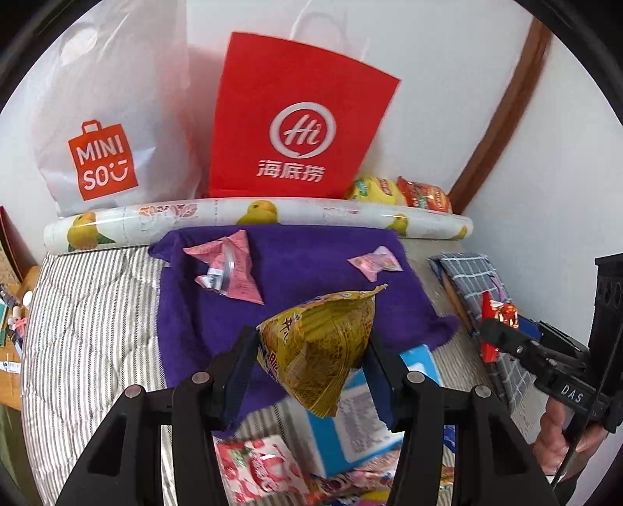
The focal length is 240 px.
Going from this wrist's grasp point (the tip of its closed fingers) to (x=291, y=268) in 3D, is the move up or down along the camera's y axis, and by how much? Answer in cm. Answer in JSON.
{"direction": "up", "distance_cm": 3.8}

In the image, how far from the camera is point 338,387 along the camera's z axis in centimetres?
10.0

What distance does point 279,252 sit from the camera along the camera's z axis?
332 millimetres

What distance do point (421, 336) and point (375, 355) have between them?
0.233 meters

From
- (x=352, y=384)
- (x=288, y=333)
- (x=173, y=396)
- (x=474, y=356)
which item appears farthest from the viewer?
(x=474, y=356)

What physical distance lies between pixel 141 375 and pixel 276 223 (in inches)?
9.93

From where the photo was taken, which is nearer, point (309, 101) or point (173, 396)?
point (173, 396)

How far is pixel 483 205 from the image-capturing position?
0.572 metres

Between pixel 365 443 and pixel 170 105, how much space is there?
15.18 inches

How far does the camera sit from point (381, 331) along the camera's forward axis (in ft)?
0.991

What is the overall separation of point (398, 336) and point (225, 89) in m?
0.374

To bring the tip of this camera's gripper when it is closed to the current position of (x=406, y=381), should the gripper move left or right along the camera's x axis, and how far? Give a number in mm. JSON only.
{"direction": "right", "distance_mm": 36}

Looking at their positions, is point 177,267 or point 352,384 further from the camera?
point 177,267

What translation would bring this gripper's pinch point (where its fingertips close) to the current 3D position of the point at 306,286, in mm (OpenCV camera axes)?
(-1, -15, 183)

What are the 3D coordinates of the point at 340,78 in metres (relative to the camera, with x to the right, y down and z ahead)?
(0.041, -0.233, 0.219)

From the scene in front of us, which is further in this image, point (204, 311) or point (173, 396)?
point (204, 311)

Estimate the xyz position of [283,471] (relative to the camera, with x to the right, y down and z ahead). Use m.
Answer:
(-0.021, 0.176, 0.154)

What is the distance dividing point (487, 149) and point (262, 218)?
67.9 centimetres

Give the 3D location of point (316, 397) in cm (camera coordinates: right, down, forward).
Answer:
(0.4, 5.8, 9.9)

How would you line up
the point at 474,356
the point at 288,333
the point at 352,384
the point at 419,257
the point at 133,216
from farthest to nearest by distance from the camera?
the point at 419,257 > the point at 474,356 > the point at 133,216 > the point at 352,384 > the point at 288,333

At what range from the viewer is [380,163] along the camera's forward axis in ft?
1.638

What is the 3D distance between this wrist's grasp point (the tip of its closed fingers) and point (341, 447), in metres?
0.111

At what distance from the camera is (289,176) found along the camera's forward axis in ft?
1.080

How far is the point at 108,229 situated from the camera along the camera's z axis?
22.0cm

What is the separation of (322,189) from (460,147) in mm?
485

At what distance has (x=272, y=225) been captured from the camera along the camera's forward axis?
0.316m

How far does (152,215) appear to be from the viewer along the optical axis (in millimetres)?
241
